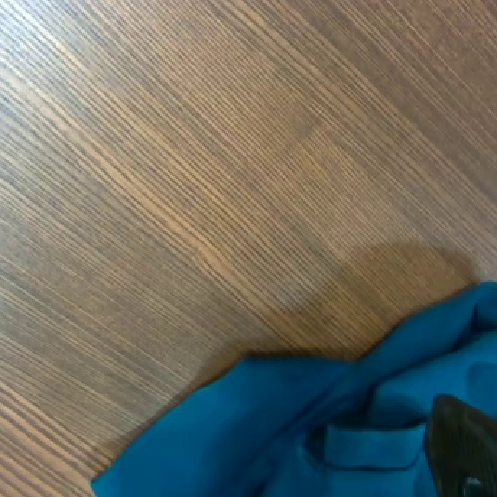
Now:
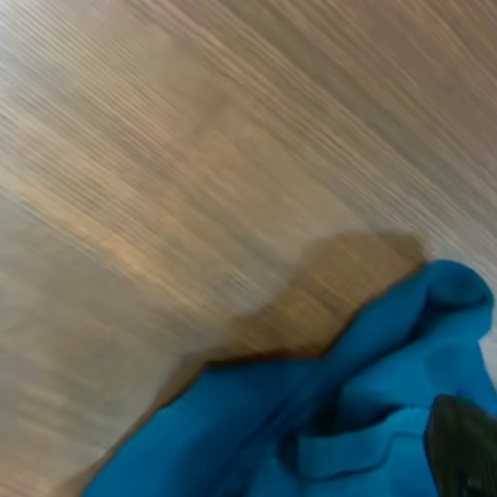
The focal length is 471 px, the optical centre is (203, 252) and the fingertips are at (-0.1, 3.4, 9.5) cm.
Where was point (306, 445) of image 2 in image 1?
[333, 433]
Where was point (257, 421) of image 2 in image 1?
[291, 412]
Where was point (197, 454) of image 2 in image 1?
[229, 435]
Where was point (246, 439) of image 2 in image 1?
[277, 430]
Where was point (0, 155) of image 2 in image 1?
[112, 155]
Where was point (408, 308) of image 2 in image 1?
[453, 322]
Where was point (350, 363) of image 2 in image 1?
[388, 366]
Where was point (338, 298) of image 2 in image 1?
[386, 304]
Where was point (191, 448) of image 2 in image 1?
[224, 428]
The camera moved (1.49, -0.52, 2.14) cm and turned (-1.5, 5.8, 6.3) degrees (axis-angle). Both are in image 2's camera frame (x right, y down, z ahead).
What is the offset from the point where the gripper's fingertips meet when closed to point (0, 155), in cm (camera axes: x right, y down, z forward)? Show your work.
Match in image 1: (112, 155)
Lens distortion: small
Corrected for the turn = (112, 155) rotated by (1.5, -5.8, -6.3) degrees = (50, 153)
Parallax in x = 50 - 0 = 50 px
Pixels from centre = 50 - 203 = -153 px
Depth = (focal length * move right - pixels from centre * move ahead) / parallax = (471 * 1.49 - (-153) * 2.14) / 50 = (701.79 - (-327.42)) / 50 = 1029.21 / 50 = 20.6 cm
Right of the camera = (x - centre x) * depth / focal length = (0 - 203) * 20.6 / 471 = -8.9 cm
Down from the camera = (y - centre y) * depth / focal length = (155 - 252) * 20.6 / 471 = -4.2 cm
From the fingertips = (right, down, depth) - fingertips = (-8.9, -4.2, 20.6) - (-0.1, 3.4, 9.5) = (-8.8, -7.6, 11.1) cm
Would closing now pinch that exact spot? no
